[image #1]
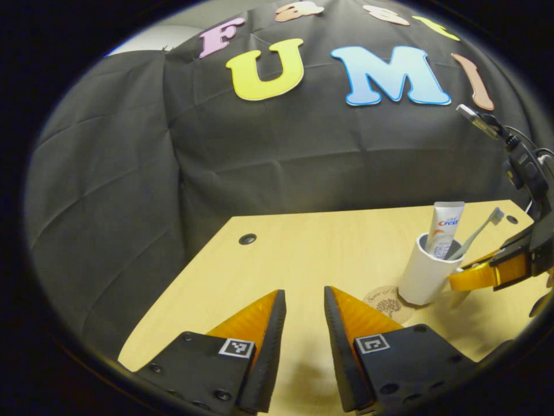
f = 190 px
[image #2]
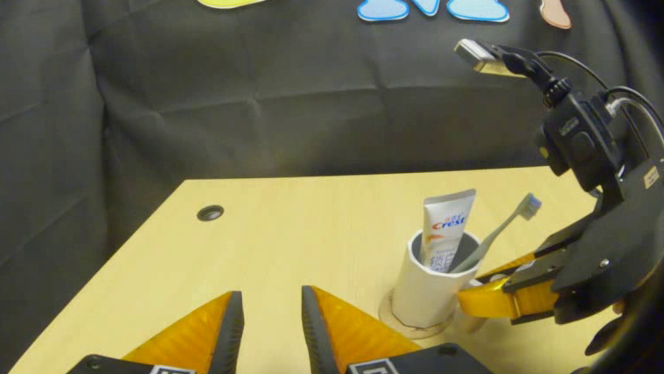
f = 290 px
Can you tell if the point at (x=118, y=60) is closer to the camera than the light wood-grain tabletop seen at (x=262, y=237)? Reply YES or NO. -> NO
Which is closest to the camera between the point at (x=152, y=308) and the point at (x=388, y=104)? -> the point at (x=152, y=308)
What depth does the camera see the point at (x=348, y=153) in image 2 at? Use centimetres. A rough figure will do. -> 72 cm
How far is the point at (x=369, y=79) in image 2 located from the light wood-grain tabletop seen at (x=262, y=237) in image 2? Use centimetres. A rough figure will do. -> 49 cm
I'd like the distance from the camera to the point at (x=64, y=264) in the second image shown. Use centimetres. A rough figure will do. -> 51 cm
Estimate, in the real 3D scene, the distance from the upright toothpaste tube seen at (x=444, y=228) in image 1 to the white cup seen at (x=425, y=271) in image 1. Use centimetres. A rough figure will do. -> 7 cm
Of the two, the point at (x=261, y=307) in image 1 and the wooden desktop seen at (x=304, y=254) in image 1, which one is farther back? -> the wooden desktop seen at (x=304, y=254) in image 1
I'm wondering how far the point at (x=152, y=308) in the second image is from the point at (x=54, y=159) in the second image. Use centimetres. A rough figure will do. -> 62 cm
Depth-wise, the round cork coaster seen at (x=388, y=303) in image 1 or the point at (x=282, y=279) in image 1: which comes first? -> the round cork coaster seen at (x=388, y=303) in image 1
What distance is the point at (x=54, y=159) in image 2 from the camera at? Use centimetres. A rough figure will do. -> 48 cm
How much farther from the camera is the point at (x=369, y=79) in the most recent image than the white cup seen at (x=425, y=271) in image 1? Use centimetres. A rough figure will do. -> 47 cm
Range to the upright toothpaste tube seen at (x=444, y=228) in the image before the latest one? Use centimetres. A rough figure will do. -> 16 cm
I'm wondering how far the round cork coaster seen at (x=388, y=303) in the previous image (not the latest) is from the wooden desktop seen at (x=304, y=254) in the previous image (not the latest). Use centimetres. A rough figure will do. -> 23 cm
